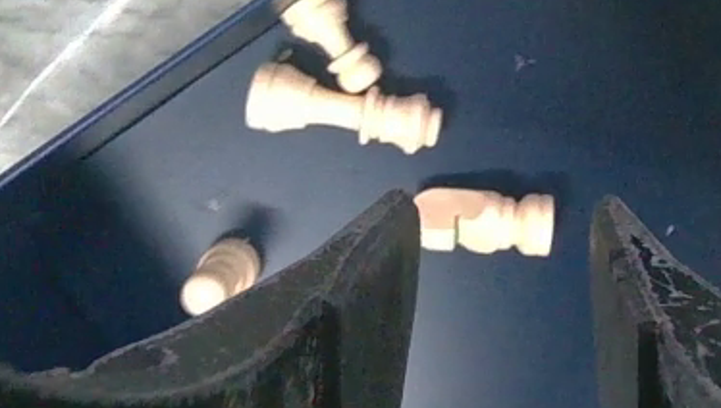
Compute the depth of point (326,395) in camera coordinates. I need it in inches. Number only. 3.5
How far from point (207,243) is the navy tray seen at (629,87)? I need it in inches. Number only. 4.9
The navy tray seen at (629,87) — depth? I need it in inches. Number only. 8.6
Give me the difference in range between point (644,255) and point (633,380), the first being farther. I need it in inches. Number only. 1.1
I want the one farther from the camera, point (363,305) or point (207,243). point (207,243)
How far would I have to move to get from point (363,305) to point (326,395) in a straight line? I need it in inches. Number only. 0.7
